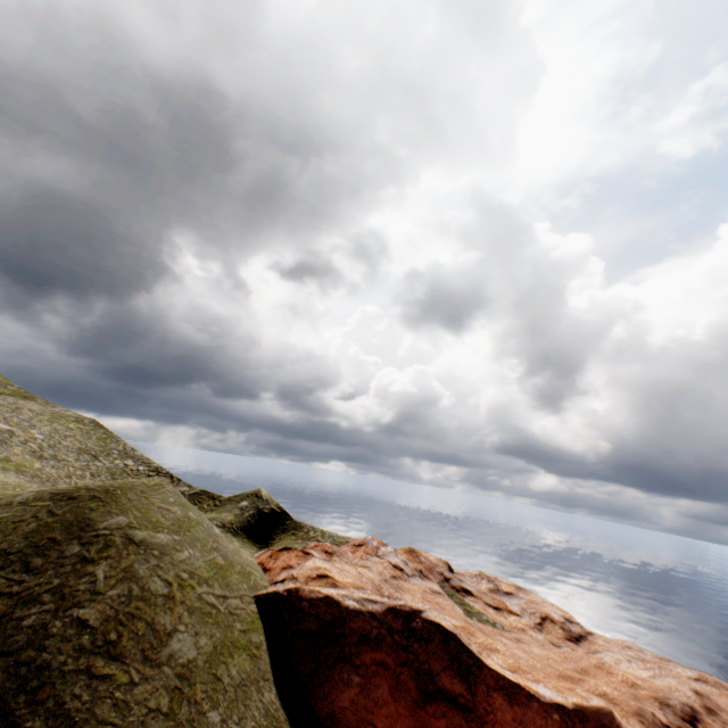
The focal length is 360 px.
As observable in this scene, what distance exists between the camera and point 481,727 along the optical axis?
17516 mm

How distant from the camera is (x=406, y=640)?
769 inches

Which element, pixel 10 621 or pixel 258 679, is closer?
pixel 10 621

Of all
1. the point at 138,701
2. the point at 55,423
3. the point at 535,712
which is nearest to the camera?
the point at 138,701

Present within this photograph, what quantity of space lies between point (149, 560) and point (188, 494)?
2974 cm

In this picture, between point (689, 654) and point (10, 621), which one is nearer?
point (10, 621)

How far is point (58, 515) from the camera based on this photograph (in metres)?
18.0

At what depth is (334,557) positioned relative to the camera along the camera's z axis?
28.0 metres

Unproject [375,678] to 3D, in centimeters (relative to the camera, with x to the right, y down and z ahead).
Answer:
(60, 1589, 1839)

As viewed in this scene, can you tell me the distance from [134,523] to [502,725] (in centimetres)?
2076

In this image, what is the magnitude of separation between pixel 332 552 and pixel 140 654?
16.0 metres

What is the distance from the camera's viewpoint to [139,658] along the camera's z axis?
14180mm

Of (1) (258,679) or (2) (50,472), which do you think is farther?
(2) (50,472)

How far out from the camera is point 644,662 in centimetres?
3366

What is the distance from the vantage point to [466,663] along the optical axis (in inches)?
745

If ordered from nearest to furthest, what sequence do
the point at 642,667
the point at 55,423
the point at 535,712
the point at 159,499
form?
the point at 535,712 < the point at 159,499 < the point at 642,667 < the point at 55,423

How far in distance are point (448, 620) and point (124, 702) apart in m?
19.4

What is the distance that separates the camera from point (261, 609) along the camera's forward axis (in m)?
20.3

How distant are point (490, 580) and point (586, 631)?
10.3 m

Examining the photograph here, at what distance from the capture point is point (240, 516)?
3875 cm

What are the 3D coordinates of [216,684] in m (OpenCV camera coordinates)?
(-6.09, 13.24, 15.05)

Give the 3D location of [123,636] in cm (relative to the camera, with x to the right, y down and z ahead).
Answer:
(-955, 1081, 1445)

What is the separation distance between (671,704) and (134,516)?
125 feet
